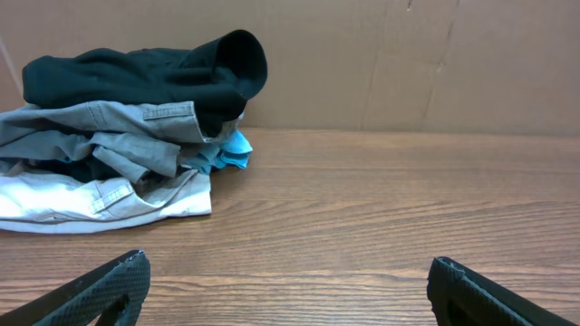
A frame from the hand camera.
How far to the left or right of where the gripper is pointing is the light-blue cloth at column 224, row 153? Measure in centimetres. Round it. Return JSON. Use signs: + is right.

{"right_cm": -11}

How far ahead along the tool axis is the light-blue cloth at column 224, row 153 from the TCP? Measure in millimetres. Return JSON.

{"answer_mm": 353}

